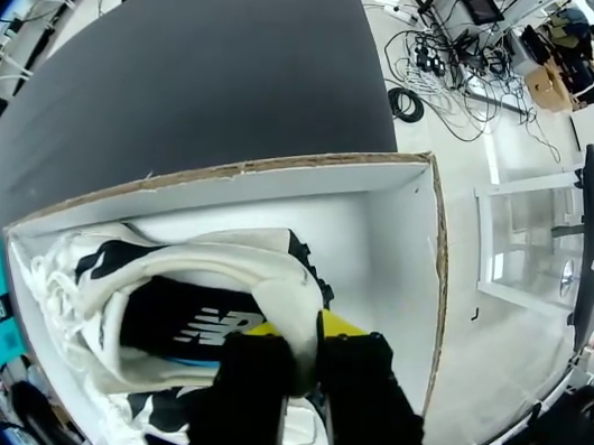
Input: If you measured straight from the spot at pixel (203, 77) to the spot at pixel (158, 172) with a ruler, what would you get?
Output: 0.103 m.
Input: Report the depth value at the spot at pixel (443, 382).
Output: 1.010 m.
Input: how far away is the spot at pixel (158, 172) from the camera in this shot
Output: 0.190 m.
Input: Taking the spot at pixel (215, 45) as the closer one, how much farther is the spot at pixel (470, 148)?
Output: 0.794 m.
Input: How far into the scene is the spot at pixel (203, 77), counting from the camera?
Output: 0.190 m.
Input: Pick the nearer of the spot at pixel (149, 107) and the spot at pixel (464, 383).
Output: The spot at pixel (149, 107).
